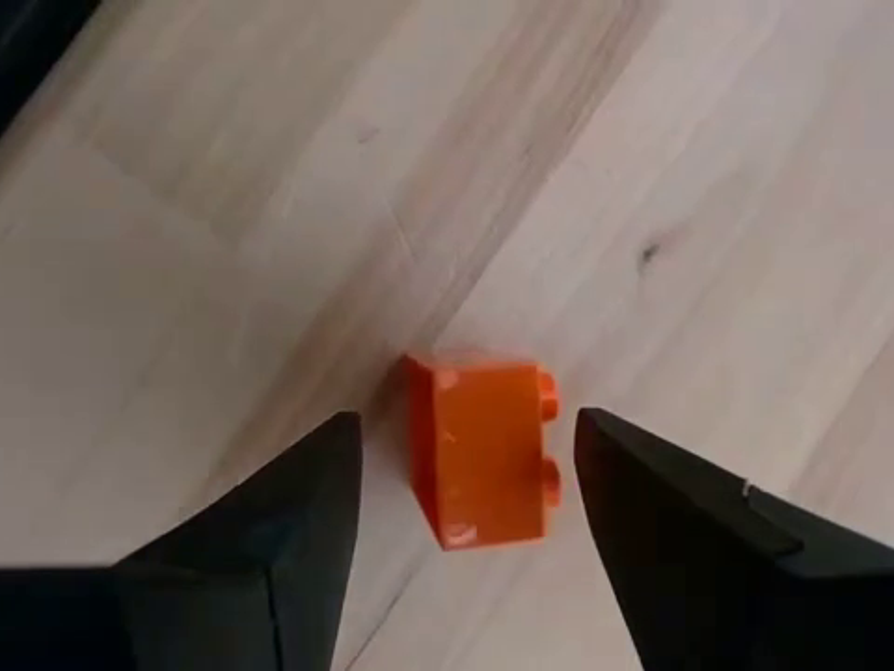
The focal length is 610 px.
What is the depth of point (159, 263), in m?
0.124
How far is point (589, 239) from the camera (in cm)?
13.6
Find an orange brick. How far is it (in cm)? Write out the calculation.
Pixel: (483, 453)
Opposite edges: (480, 362), (489, 546)
Size in the image = √((489 - 480)² + (546 - 362)²) = 184 px
Physical size ≈ 3.3 cm
Distance = focal length · physical size / size in the image = 610 · 3.3 / 184 = 10.9 cm
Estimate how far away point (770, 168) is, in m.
0.142
